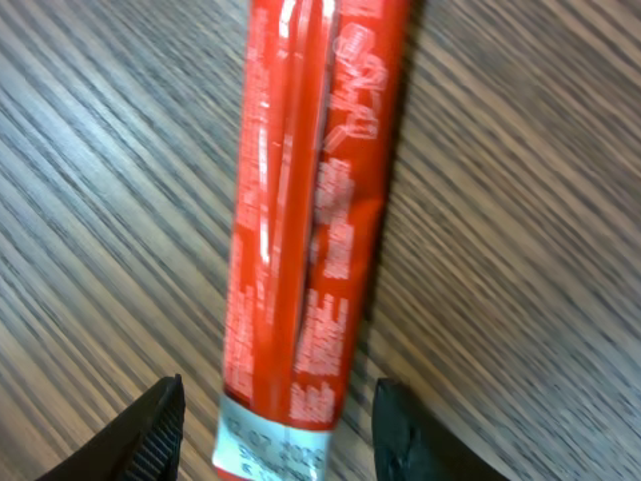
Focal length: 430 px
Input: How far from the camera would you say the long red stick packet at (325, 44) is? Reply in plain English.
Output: The depth is 0.076 metres.
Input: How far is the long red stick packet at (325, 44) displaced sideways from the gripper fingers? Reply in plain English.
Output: It's 0.008 metres to the right.
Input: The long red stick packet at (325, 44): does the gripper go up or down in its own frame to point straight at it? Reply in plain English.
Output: It's up.
